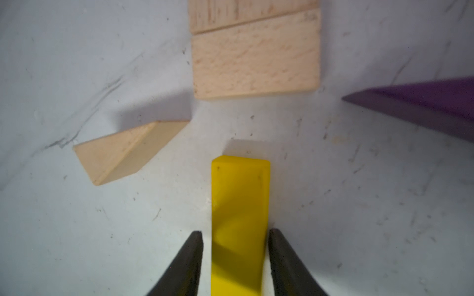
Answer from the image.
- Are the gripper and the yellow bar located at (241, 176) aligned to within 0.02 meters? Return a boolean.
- false
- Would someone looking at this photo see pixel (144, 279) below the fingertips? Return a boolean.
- true
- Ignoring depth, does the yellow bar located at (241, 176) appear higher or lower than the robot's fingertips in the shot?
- higher
